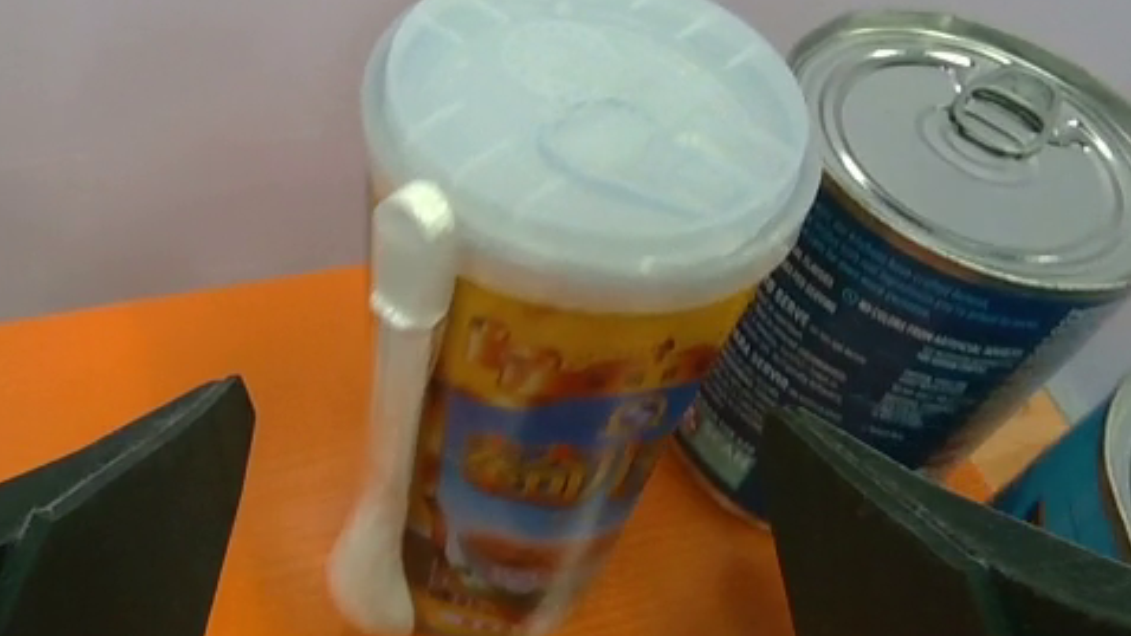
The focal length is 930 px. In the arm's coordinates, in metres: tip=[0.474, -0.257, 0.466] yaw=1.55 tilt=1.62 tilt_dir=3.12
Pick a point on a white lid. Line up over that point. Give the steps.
White lid: at (611, 128)
Where the gripper would land: (502, 416)
Offset right in the picture ≈ 0.009 m
Offset up in the picture ≈ 0.014 m
Picture right, in the arm's axes = (cos(yaw), sin(yaw)) = (cos(1.55), sin(1.55)) = (0.021, 1.000)
Picture up, in the arm's axes = (-sin(yaw), cos(yaw)) = (-1.000, 0.021)
Move = offset right × picture right + offset up × picture up = 0.009 × (0.021, 1.000) + 0.014 × (-1.000, 0.021) = (-0.014, 0.009) m
Goal = tip + move = (0.474, -0.257) + (-0.014, 0.009) = (0.460, -0.248) m
Distance to move = √((-0.014)² + 0.009²) = 0.017 m
Already lined up (within 0.02 m)? 0.017 < 0.02, so yes
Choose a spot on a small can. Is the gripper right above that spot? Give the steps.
Small can: at (999, 199)
Where the gripper would land: (502, 416)
Offset right in the picture ≈ 0.097 m
Offset up in the picture ≈ 0.053 m
Picture right, in the arm's axes = (cos(yaw), sin(yaw)) = (cos(1.55), sin(1.55)) = (0.021, 1.000)
Picture up, in the arm's axes = (-sin(yaw), cos(yaw)) = (-1.000, 0.021)
Move = offset right × picture right + offset up × picture up = 0.097 × (0.021, 1.000) + 0.053 × (-1.000, 0.021) = (-0.051, 0.098) m
Goal = tip + move = (0.474, -0.257) + (-0.051, 0.098) = (0.423, -0.159) m
Distance to move = √((-0.051)² + 0.098²) = 0.110 m
Lined up (within 0.02 m)? 0.110 ≥ 0.02, so no
